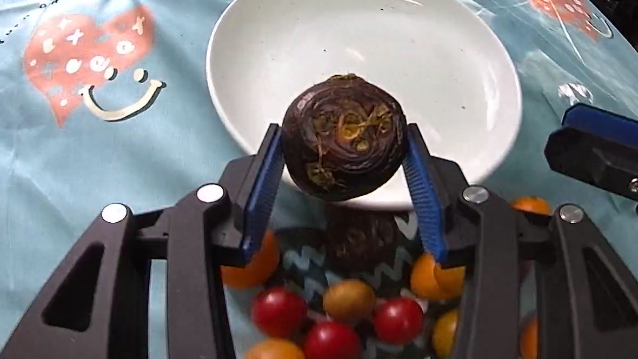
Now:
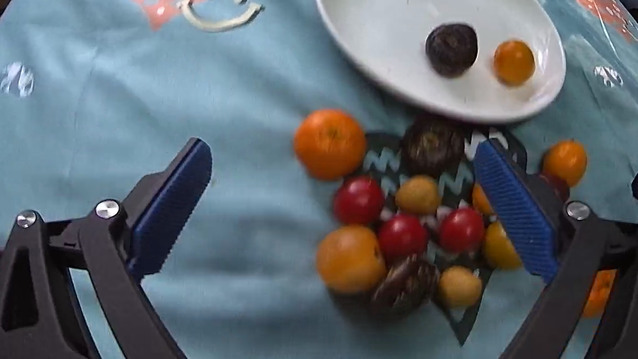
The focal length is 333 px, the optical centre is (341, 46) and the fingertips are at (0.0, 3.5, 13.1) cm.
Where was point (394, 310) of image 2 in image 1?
out of view
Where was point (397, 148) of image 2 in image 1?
[320, 244]
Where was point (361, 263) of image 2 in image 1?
out of view
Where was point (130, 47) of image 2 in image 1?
[41, 147]
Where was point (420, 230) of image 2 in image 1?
[350, 336]
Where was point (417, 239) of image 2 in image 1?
[347, 347]
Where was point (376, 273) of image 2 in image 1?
out of view
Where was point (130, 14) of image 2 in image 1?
[37, 109]
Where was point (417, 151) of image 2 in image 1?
[342, 249]
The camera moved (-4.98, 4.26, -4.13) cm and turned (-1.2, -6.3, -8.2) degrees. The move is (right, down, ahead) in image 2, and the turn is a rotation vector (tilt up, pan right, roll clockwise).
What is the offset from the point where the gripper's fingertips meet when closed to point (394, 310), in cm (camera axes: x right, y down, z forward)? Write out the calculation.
Same point in image 1: out of view, so can't triangulate
Estimated depth ≈ 12.9 cm
Right of the camera ≈ 2.7 cm
Down from the camera ≈ 13.6 cm
Offset = (right, down, depth) - fingertips = (2.7, 13.6, 12.9) - (0.0, 3.5, 13.1) = (2.7, 10.1, -0.2) cm
Would the fingertips close on that exact spot? no
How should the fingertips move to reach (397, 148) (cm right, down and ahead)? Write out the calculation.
Same point in image 1: (320, 244)
Lens distortion: too large to triangulate
Estimated depth ≈ 22.4 cm
Right of the camera ≈ 3.9 cm
Down from the camera ≈ 7.2 cm
Offset = (right, down, depth) - fingertips = (3.9, 7.2, 22.4) - (0.0, 3.5, 13.1) = (3.9, 3.7, 9.3) cm
Would the fingertips close on that exact spot? no
